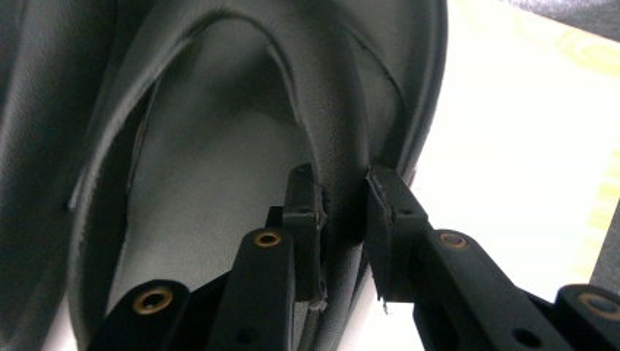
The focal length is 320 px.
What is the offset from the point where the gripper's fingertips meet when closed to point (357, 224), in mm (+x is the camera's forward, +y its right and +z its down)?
(-17, 6, 8)

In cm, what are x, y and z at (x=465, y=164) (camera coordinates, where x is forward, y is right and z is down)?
(31.9, 15.7, -1.1)

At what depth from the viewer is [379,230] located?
8.3 cm

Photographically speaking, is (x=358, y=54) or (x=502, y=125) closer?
(x=358, y=54)

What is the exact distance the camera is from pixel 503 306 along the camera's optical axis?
0.053m

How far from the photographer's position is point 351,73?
0.288 feet

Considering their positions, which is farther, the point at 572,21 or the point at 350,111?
the point at 572,21

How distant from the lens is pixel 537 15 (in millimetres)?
331

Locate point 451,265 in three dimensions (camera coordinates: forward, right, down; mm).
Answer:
(63, 28, 18)

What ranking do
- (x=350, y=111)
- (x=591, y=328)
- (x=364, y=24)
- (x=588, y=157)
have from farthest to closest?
1. (x=588, y=157)
2. (x=364, y=24)
3. (x=350, y=111)
4. (x=591, y=328)

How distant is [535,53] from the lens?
1.044ft

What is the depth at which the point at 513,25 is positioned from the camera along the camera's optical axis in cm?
31.9

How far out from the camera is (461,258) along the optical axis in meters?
0.066

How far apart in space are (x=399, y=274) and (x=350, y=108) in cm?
4.5

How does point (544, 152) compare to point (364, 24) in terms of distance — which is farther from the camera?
point (544, 152)

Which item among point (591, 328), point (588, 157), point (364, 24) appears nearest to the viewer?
point (591, 328)

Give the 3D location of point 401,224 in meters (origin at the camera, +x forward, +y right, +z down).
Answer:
(0.074, 0.022, 0.012)

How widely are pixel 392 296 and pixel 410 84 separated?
0.071 metres

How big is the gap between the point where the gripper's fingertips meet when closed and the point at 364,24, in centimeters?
6.2

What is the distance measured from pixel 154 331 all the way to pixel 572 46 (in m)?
0.425

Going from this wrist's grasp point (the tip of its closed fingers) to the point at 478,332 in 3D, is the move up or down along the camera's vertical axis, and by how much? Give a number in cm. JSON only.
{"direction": "down", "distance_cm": 1.8}

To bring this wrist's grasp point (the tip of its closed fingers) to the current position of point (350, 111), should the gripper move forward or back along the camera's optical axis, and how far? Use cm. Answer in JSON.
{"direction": "back", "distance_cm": 2.4}

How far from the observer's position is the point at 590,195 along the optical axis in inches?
12.50

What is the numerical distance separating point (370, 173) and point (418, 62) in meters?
0.045

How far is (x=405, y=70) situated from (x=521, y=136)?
0.275 m

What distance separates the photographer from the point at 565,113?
31.8 cm
